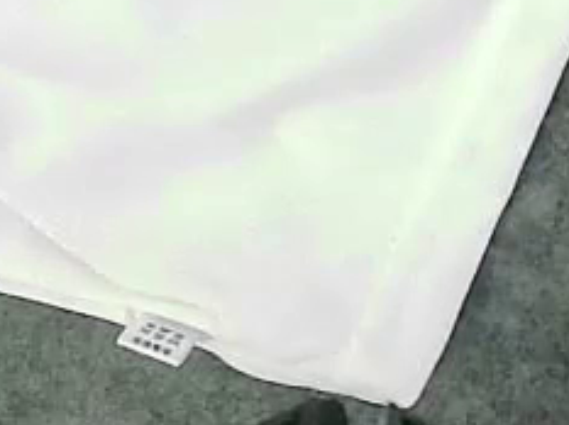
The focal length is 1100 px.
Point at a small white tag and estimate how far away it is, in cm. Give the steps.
Location: (150, 338)
Opposite edges: (126, 329), (191, 350)
Apparent span = √((191 − 126)² + (350 − 329)²) = 68 px
Physical span ≈ 1.5 cm
Distance from the camera = focal length × physical span / apparent span = 1100 × 1.5 / 68 = 24.3 cm
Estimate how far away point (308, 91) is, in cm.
23.6
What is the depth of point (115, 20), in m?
0.229
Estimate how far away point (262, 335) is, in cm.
24.9
